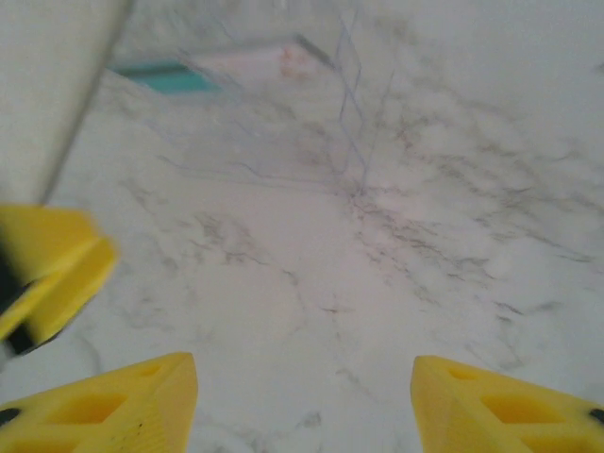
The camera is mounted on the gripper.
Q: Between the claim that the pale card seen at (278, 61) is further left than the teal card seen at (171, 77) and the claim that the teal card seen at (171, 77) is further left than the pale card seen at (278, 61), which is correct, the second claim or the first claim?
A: The second claim.
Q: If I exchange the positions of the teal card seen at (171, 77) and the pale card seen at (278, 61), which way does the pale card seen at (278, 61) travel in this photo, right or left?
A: Left.
